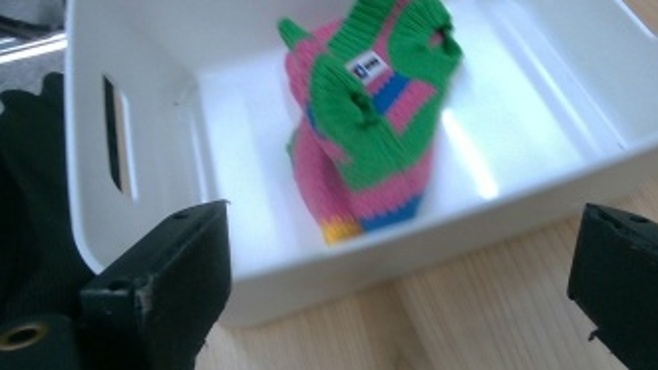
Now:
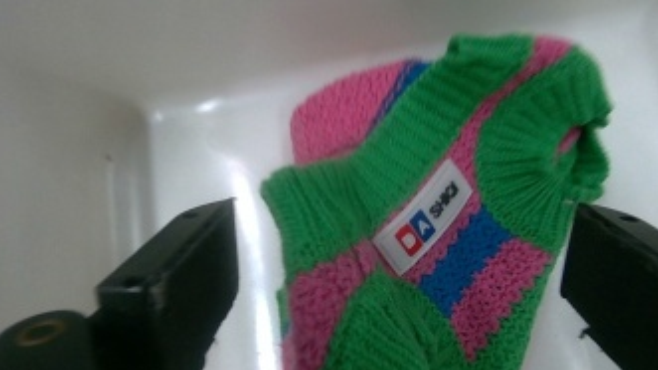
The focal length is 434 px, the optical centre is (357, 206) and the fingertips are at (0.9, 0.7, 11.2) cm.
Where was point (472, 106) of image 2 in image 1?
[378, 25]
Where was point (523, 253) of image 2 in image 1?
[421, 88]
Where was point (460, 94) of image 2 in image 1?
[370, 17]
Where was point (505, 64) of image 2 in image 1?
out of view
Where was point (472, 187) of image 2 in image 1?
[386, 62]
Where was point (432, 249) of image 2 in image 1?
[369, 87]
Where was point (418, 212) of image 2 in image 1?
[358, 70]
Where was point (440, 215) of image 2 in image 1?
[371, 70]
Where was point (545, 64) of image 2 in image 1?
out of view
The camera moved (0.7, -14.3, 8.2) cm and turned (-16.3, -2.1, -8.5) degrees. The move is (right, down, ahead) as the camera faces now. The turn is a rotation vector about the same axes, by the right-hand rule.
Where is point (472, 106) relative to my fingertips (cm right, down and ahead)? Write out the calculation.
Same point in image 1: (378, 25)
Lens distortion: small
With the camera's turn undone = (378, 25) rotated by (16.3, 2.1, 8.5) degrees = (441, -137)
Disparity in y = -137 - 106 = -243 px
Pixels from centre = -137 - 206 = -343 px
Depth = (focal length * move down - pixels from centre * move ahead) / disparity = (434 * (-14.3) - (-343) * 8.2) / (-243) = (-6206.2 - (-2812.6)) / (-243) = -3393.6 / (-243) = 14.0 cm
Right of the camera = (x - centre x) * depth / focal length = (472 - 357) * 14.0 / 434 = 3.7 cm
Down from the camera = (y - centre y) * depth / focal length = (106 - 206) * 14.0 / 434 = -3.2 cm
From the fingertips = (right, down, depth) - fingertips = (3.7, -3.2, 14.0) - (0.9, 0.7, 11.2) = (2.8, -3.9, 2.8) cm
Between the fingers? no
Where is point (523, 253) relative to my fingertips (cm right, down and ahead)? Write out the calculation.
Same point in image 1: (421, 88)
Lens distortion: small
With the camera's turn undone = (421, 88) rotated by (16.3, 2.1, 8.5) degrees = (476, -47)
Disparity in y = -47 - 253 = -300 px
Pixels from centre = -47 - 206 = -253 px
Depth = (focal length * move down - pixels from centre * move ahead) / disparity = (434 * (-14.3) - (-253) * 8.2) / (-300) = (-6206.2 - (-2074.6)) / (-300) = -4131.6 / (-300) = 13.8 cm
Right of the camera = (x - centre x) * depth / focal length = (523 - 357) * 13.8 / 434 = 5.3 cm
Down from the camera = (y - centre y) * depth / focal length = (253 - 206) * 13.8 / 434 = 1.5 cm
From the fingertips = (right, down, depth) - fingertips = (5.3, 1.5, 13.8) - (0.9, 0.7, 11.2) = (4.4, 0.8, 2.6) cm
Between the fingers? no
